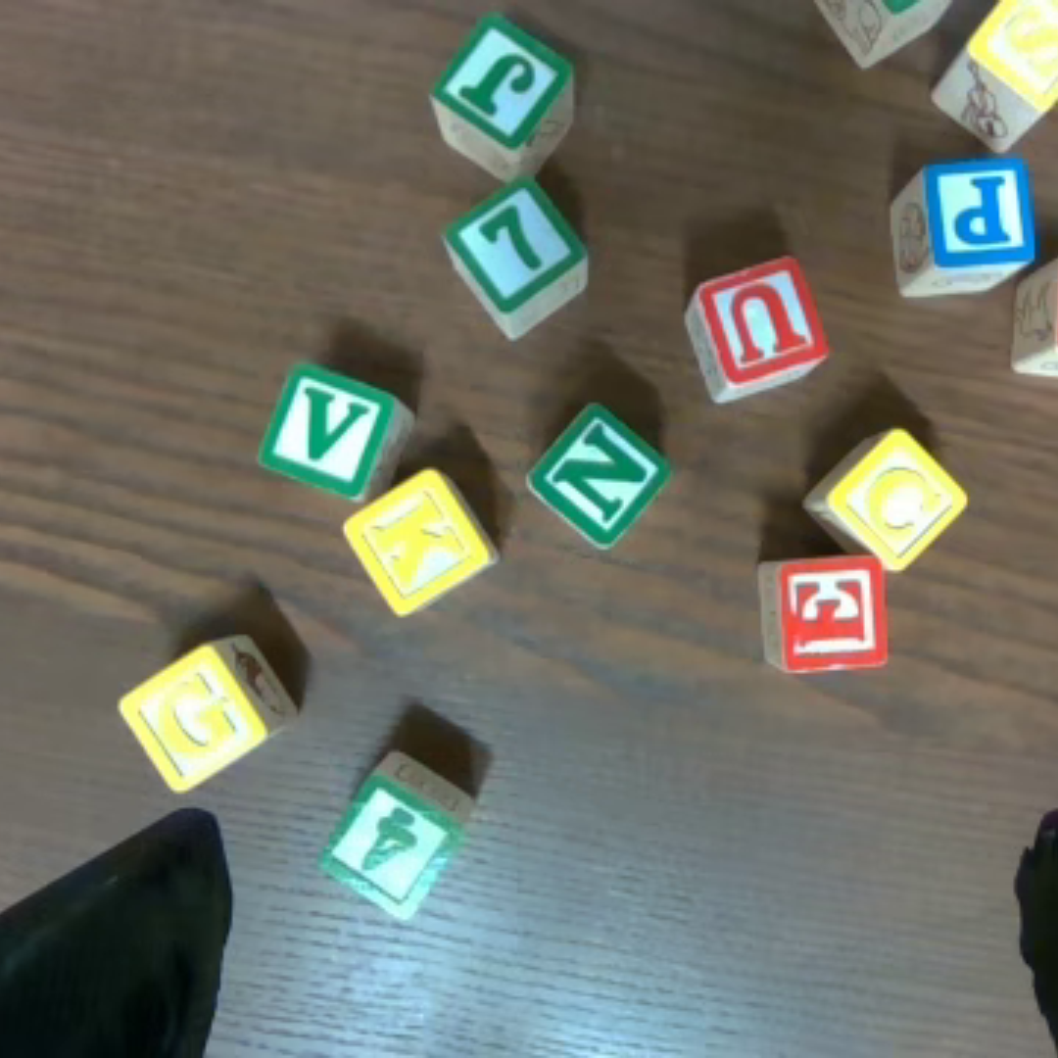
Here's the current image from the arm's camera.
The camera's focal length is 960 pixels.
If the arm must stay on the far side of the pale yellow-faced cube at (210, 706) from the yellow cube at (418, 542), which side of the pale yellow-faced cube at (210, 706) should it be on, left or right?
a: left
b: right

a

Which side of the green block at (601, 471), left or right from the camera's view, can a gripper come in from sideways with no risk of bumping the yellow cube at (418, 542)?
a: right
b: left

a

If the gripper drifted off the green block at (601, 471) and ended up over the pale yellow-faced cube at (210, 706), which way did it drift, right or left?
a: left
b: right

a

